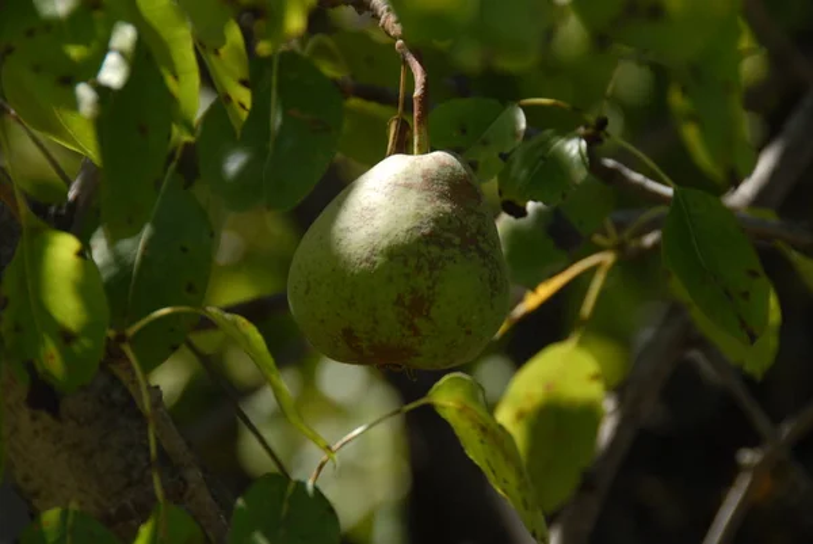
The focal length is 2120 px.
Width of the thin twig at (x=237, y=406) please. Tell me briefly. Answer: Side to side, the width of the thin twig at (x=237, y=406) is about 2 mm.
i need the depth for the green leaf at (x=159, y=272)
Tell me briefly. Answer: The green leaf at (x=159, y=272) appears at a camera distance of 673 mm.
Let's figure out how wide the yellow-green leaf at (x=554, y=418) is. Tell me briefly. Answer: The yellow-green leaf at (x=554, y=418) is approximately 39 mm in width.
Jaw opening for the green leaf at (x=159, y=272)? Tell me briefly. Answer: The estimated width of the green leaf at (x=159, y=272) is 37 mm.
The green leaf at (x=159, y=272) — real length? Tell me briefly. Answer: Judging from the image, the green leaf at (x=159, y=272) is about 60 mm long.
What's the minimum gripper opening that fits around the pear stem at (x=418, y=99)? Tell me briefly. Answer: Measured across, the pear stem at (x=418, y=99) comes to 5 mm.
